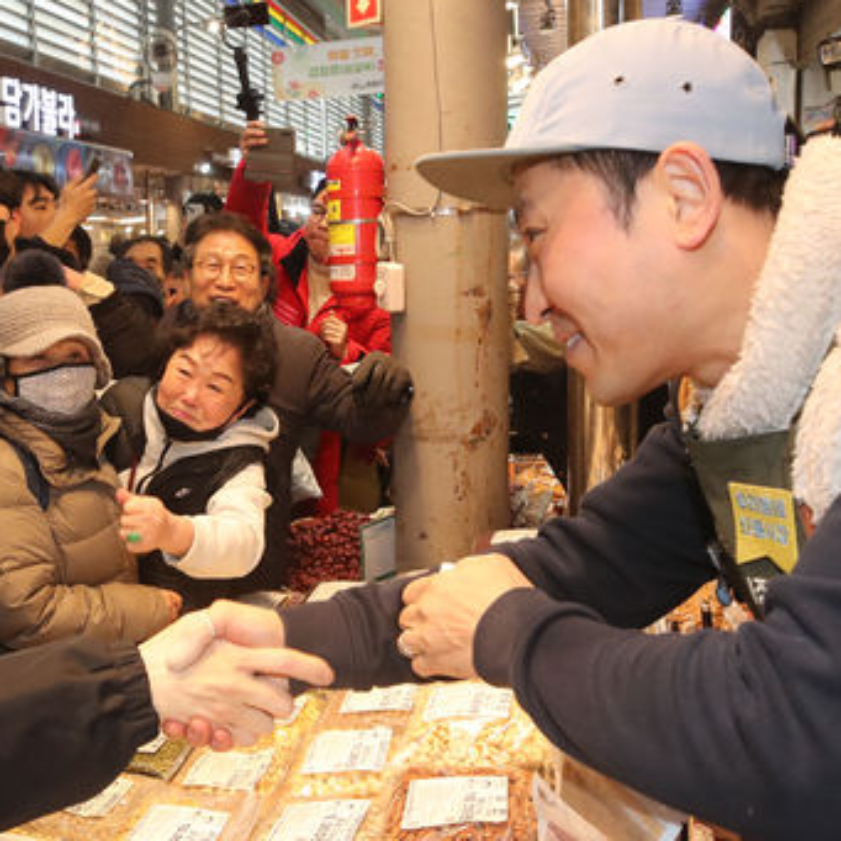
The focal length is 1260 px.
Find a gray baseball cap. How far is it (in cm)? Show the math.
Position in the image: (627, 107)
Opposite edges: (415, 166), (765, 77)
Apparent size = √((765 − 415)² + (166 − 77)²) = 361 px
Real size ≈ 27.7 cm
Distance = focal length × real size ÷ apparent size = 1260 × 27.7 ÷ 361 = 96.7 cm
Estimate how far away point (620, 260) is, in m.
0.98
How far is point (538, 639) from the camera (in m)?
0.86
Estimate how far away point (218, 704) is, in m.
1.09
